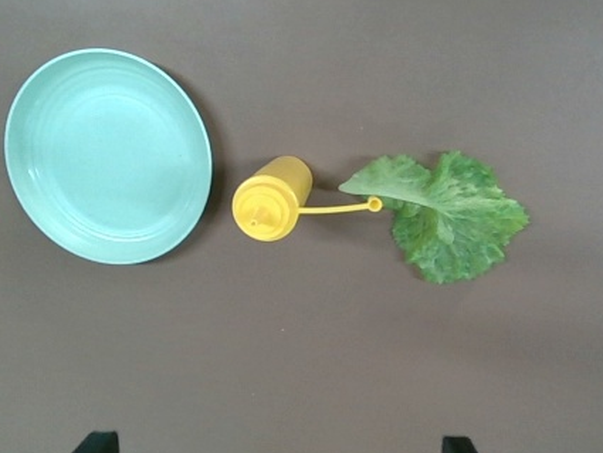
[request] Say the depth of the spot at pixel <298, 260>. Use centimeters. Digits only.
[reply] 55
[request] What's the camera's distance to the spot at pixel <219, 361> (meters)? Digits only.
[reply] 0.58
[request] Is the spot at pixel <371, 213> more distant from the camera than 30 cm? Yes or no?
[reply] yes
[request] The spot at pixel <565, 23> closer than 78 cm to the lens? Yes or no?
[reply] yes
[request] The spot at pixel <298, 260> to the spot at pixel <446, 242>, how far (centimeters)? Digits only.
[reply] 14
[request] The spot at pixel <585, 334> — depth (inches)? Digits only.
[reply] 21
